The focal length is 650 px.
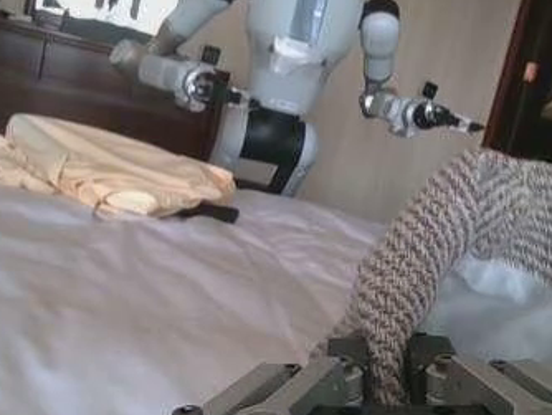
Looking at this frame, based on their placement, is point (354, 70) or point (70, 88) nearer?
point (70, 88)

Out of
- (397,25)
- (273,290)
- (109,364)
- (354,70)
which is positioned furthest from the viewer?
(354,70)

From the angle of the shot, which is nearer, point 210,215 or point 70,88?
point 210,215

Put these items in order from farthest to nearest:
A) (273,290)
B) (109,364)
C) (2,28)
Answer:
1. (2,28)
2. (273,290)
3. (109,364)

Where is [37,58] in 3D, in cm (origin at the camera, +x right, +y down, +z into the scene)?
(-99.1, -62.4, 283.4)

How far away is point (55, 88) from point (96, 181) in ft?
6.313

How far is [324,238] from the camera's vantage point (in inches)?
50.35

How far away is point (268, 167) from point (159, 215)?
0.878 metres

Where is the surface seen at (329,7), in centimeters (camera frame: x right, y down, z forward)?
(13.7, -50.4, 163.0)

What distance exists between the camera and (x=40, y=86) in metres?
2.860

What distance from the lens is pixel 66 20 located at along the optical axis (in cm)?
312.9

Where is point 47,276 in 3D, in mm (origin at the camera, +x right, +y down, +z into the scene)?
(-240, 73, 718)

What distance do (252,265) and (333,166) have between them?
2.744 m

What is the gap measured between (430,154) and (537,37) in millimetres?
896

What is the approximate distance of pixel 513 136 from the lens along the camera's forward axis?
142.80 inches

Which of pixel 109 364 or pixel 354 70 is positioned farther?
pixel 354 70

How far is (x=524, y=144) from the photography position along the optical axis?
3636mm

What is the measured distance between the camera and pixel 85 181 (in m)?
1.113

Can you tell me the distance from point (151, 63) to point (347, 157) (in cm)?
214.9

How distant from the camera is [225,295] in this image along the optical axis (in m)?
0.783

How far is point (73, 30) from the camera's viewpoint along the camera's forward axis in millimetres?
3083

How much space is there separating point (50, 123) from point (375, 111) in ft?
3.201

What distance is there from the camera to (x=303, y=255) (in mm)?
1120
